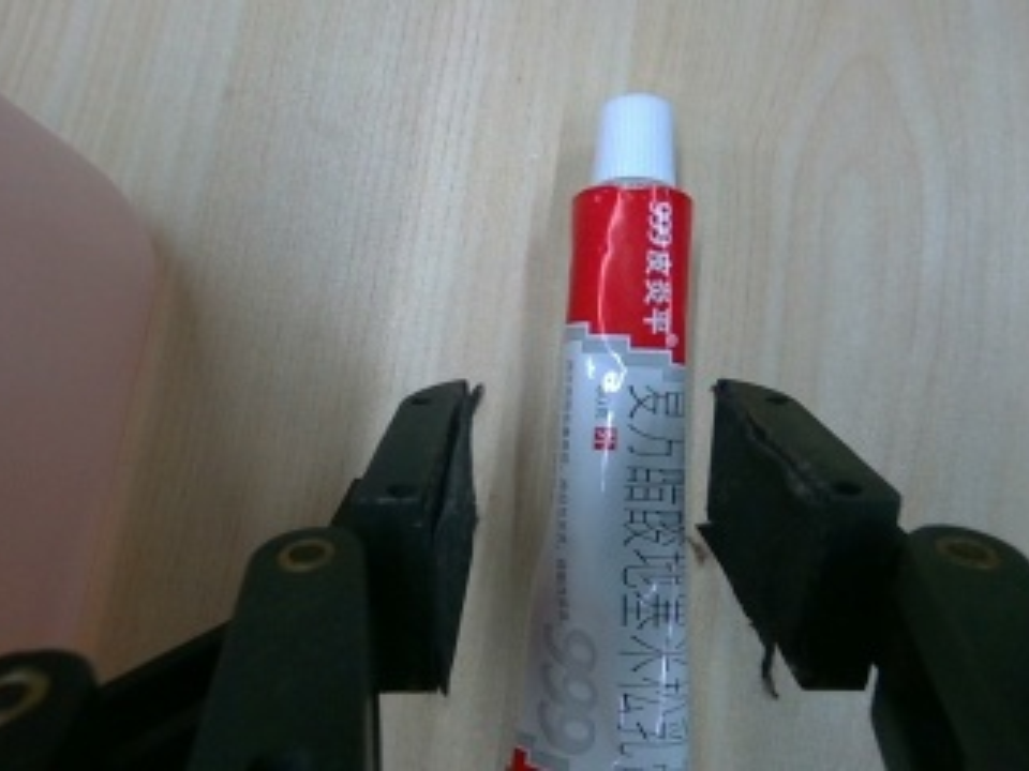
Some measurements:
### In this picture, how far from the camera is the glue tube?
10.8 centimetres

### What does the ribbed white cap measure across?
1.2 centimetres

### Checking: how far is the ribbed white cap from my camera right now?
11.8 centimetres

